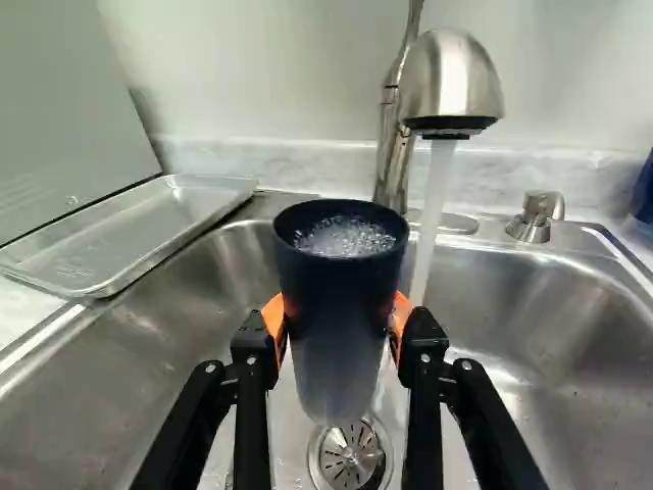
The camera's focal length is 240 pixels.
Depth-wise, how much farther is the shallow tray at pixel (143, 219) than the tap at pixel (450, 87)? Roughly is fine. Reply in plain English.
With the tap at pixel (450, 87) set to zero depth, the shallow tray at pixel (143, 219) sits at 30 cm.

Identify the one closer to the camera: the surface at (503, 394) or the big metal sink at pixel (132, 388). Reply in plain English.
Out of the surface at (503, 394) and the big metal sink at pixel (132, 388), closest to the camera is the big metal sink at pixel (132, 388).

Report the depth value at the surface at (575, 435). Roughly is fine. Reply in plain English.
The range from the camera to the surface at (575, 435) is 27 cm.

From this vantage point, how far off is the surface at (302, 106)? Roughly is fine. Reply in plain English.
From where the picture was taken, the surface at (302, 106) is about 42 cm away.

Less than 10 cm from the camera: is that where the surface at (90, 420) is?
no

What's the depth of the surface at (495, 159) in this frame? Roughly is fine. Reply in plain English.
The surface at (495, 159) sits 37 cm from the camera.

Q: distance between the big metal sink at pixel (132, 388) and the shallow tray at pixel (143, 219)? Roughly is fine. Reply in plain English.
The actual distance between the big metal sink at pixel (132, 388) and the shallow tray at pixel (143, 219) is close to 27 cm.

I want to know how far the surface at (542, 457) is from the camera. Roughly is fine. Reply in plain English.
The distance between the lens and the surface at (542, 457) is 29 cm.

